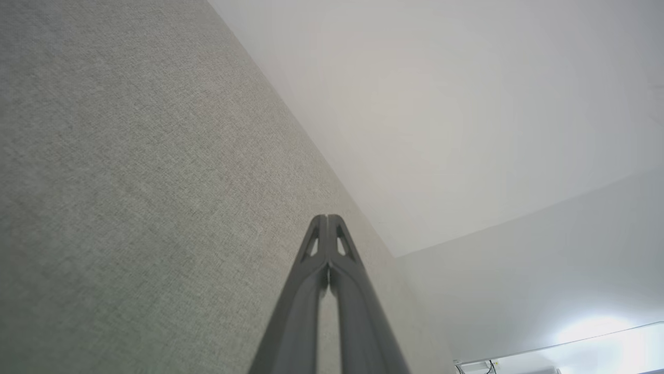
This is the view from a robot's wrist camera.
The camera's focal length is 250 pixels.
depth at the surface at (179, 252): 159mm
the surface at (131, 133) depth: 163mm
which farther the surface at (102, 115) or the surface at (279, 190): the surface at (279, 190)
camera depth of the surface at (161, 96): 197mm
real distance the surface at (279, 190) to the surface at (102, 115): 155mm
